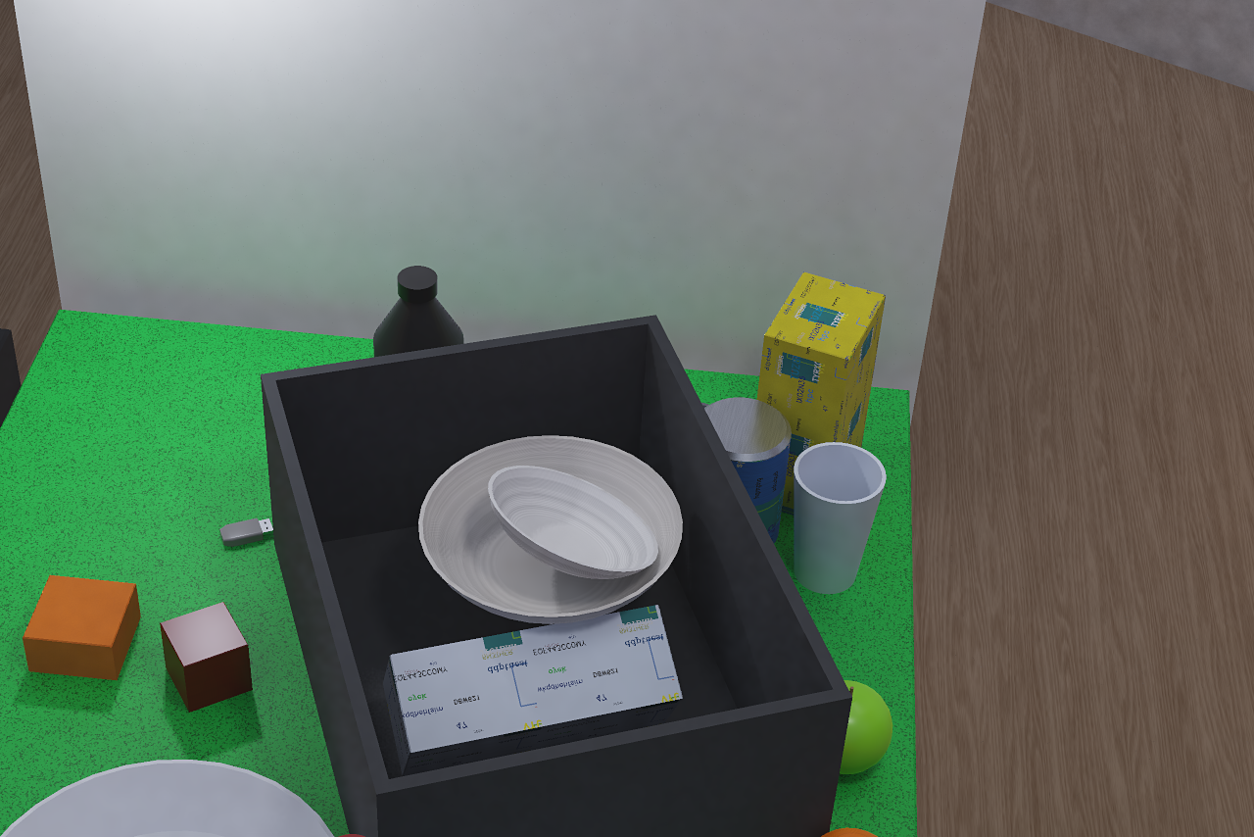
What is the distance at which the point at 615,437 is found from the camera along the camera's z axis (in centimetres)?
165.2

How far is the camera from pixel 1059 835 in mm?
2616

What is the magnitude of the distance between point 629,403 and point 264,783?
1.389ft

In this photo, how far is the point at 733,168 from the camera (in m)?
1.724

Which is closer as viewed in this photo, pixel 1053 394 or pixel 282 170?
pixel 282 170

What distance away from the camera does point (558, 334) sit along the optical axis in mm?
1572

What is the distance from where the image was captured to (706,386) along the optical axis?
180.3 centimetres

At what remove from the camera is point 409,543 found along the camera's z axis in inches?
64.32

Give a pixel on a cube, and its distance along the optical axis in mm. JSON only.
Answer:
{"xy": [206, 657], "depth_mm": 1473}

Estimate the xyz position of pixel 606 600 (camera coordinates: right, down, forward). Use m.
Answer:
(-0.014, 0.128, 1.487)

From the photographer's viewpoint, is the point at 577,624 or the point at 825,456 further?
the point at 825,456

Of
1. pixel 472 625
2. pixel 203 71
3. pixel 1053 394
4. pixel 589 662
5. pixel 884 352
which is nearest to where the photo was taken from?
pixel 589 662

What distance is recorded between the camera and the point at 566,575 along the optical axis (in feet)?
4.960

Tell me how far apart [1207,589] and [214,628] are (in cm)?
184.4

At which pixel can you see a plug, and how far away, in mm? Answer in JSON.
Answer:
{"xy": [245, 531], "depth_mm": 1626}

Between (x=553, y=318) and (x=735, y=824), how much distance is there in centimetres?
61.1

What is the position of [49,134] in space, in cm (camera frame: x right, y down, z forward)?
(-48.3, -23.7, 176.5)

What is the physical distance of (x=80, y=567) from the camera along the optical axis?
1.600m

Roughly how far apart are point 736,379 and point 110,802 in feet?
2.189
